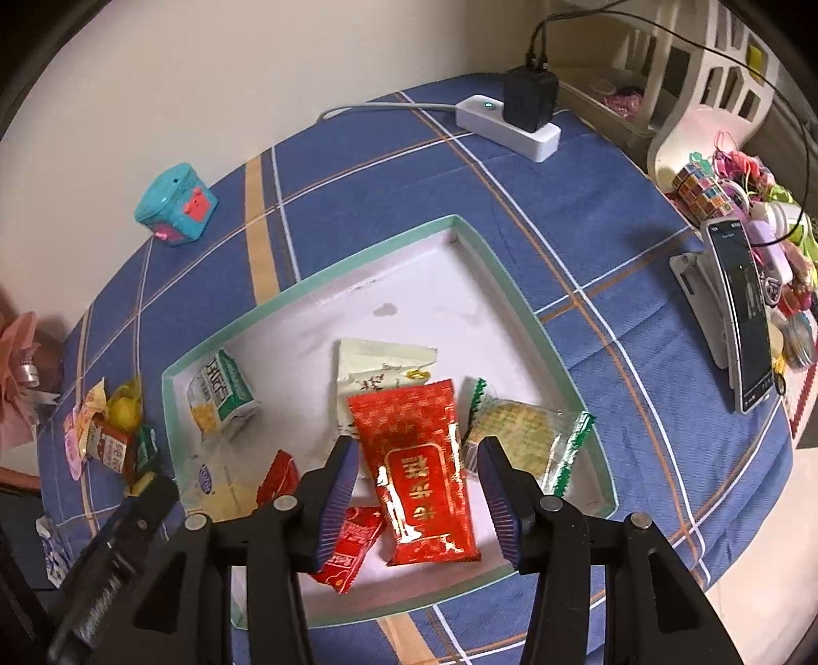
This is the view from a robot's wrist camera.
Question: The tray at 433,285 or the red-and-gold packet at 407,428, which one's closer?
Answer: the red-and-gold packet

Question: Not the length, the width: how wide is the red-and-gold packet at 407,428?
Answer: 52 millimeters

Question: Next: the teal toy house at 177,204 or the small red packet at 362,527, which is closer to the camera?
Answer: the small red packet

